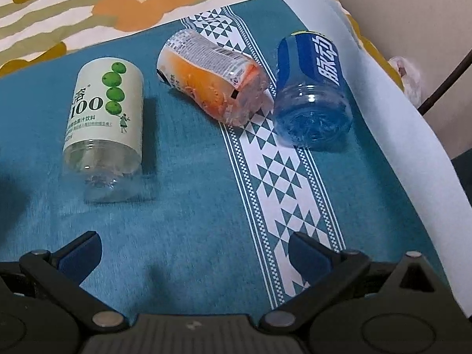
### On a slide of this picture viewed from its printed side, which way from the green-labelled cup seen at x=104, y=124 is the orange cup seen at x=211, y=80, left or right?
Right.

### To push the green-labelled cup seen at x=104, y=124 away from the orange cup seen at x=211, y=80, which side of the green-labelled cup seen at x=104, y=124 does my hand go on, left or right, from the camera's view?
Right.

